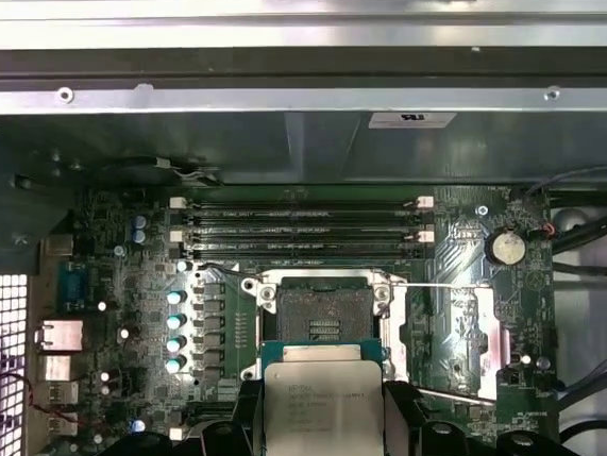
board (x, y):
(461,242)
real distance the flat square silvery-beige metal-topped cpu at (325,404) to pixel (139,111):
11.6 centimetres
